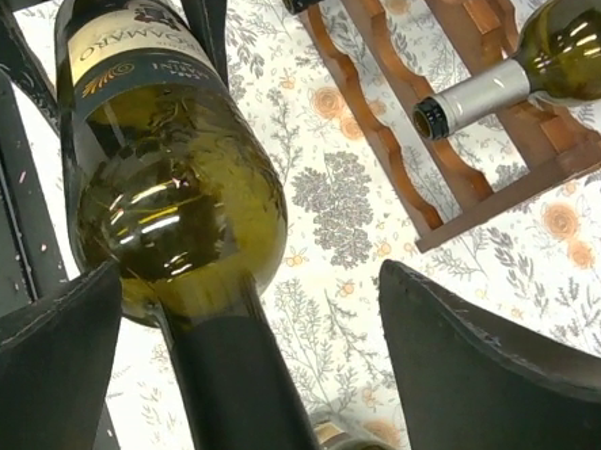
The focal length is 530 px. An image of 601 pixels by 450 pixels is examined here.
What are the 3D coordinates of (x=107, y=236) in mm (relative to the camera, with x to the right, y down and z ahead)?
(-57, 3, 152)

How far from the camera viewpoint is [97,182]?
160 millimetres

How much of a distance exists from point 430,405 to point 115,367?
47.7 centimetres

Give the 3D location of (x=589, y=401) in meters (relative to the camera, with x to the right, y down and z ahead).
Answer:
(0.030, 0.018, 0.059)

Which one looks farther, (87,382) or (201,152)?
(201,152)

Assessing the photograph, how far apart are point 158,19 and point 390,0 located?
49.7cm

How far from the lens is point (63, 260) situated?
0.546 meters

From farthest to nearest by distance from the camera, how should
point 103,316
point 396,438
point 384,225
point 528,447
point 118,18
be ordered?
point 384,225
point 396,438
point 118,18
point 103,316
point 528,447

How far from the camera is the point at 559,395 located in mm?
64

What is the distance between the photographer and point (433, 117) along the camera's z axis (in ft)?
1.112

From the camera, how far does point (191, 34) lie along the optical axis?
266mm

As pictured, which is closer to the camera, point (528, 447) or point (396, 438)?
point (528, 447)

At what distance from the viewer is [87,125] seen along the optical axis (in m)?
0.176

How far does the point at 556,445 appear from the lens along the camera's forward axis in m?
0.065

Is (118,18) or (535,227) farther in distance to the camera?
(535,227)

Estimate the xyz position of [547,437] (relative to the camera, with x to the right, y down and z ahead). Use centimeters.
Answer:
(2.9, 2.5, 6.7)

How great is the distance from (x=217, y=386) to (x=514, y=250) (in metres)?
0.540

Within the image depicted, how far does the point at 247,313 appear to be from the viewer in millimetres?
140

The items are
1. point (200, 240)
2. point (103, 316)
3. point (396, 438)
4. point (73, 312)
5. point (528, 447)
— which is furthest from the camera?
point (396, 438)

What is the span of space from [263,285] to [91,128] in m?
0.079

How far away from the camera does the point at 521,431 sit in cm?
7.3

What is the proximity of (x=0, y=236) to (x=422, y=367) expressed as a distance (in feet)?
1.785

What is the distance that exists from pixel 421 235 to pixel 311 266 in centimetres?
12.3
